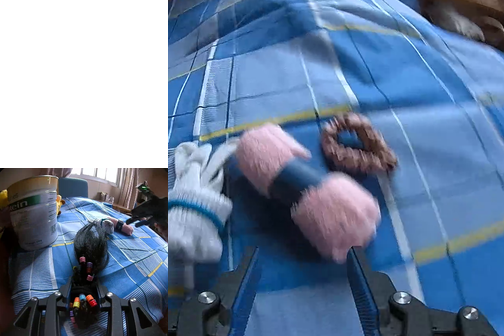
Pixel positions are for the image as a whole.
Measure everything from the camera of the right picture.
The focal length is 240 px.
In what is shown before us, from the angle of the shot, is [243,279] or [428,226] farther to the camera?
[428,226]

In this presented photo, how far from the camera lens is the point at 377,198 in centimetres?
19.4

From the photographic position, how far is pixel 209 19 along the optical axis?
1.132 ft

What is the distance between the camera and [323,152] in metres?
0.215

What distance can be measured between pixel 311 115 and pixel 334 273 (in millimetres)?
150

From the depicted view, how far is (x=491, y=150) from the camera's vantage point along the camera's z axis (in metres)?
0.227

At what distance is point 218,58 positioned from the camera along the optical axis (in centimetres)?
29.6

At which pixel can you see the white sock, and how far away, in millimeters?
[196,204], 139 millimeters

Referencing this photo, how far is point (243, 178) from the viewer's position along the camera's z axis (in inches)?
7.74

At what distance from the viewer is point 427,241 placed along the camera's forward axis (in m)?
0.175

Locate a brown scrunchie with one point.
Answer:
(360,145)

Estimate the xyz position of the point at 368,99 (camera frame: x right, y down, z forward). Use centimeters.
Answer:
(3.6, -7.4, 25.2)

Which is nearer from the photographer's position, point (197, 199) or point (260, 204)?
point (197, 199)

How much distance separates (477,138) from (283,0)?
349mm

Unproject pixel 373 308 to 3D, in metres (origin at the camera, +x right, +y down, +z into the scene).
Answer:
(0.014, 0.048, 0.072)

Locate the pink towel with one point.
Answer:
(309,184)

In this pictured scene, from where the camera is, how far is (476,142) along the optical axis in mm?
232

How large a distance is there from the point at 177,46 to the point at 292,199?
42.0 centimetres

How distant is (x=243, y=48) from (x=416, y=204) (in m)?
0.308

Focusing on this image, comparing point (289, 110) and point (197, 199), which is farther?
point (289, 110)
